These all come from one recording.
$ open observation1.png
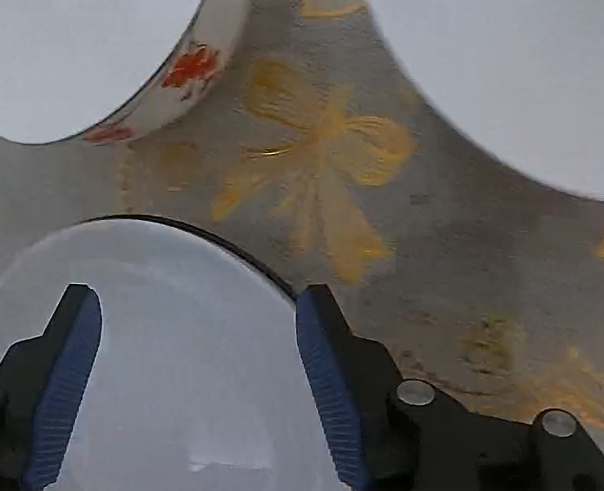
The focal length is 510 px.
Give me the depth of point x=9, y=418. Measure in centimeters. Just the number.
7.0

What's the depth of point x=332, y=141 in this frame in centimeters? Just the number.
17.9

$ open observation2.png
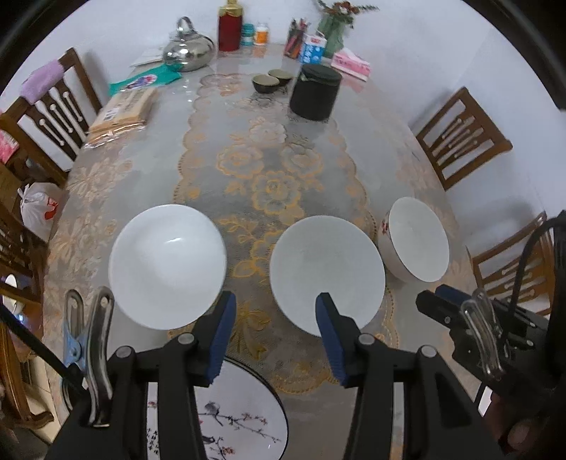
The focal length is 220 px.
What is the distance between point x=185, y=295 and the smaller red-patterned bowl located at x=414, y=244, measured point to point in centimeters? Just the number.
32.1

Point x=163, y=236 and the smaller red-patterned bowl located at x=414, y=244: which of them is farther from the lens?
smaller red-patterned bowl located at x=414, y=244

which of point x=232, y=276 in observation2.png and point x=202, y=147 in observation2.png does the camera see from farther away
point x=202, y=147 in observation2.png

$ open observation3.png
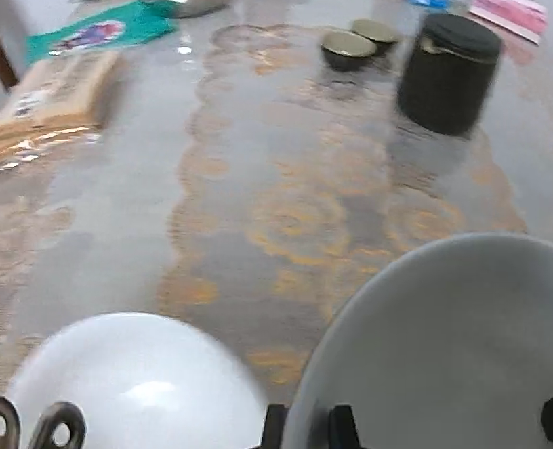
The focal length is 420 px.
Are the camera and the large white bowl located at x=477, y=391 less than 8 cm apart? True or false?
False.

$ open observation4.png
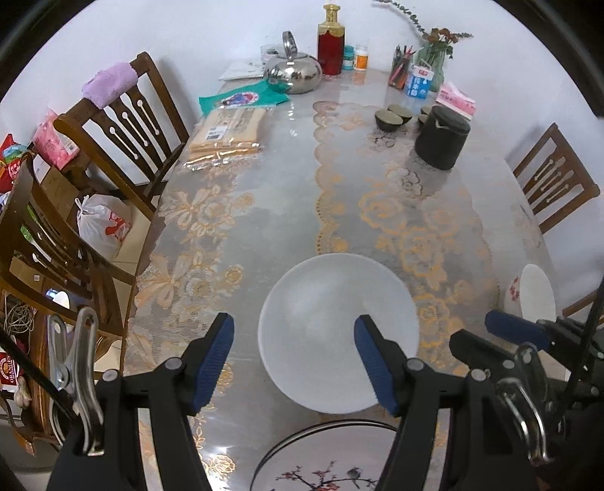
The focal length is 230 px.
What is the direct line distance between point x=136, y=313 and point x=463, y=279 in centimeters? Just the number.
46.3

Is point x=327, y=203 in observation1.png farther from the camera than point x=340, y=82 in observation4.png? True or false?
False.

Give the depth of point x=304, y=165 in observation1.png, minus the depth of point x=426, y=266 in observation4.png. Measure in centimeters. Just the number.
-9.5

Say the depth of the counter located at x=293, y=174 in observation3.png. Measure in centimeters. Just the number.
34.9

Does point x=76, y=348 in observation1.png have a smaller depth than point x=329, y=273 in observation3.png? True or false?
True.

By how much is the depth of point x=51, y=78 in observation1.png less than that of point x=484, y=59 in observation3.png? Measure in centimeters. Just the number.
14.1

